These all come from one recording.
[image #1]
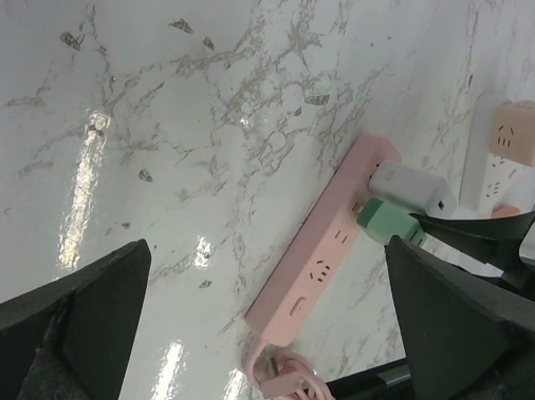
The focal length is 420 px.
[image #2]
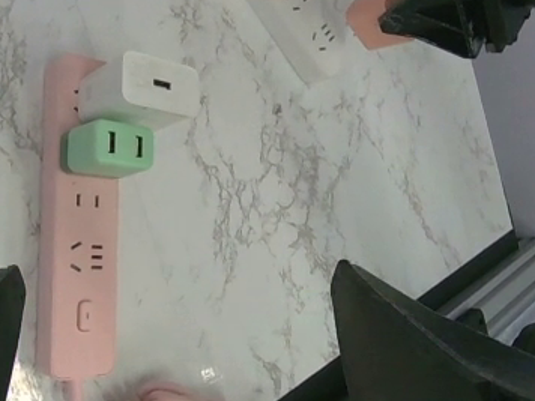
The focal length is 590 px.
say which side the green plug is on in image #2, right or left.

left

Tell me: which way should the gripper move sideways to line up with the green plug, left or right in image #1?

right

